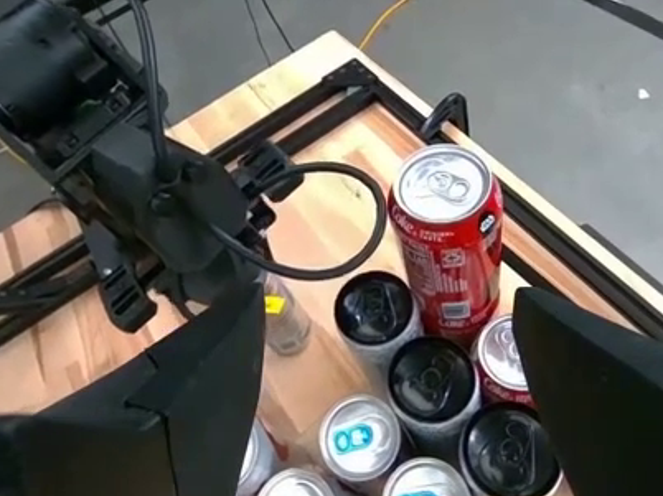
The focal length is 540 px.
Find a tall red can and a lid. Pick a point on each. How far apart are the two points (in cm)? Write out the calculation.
Tall red can: pixel (444, 200), depth ≈ 28.5 cm
Lid: pixel (432, 371), depth ≈ 32.6 cm
Offset across the image ≈ 10.4 cm
Depth offset = 32.6 - 28.5 = 4.1 cm
Total distance = √(offset across the image² + depth offset²) = √(10.4² + 4.1²) = 11.2 cm
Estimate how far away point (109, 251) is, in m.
0.424
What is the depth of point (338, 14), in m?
2.336
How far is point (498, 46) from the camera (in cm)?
201.7
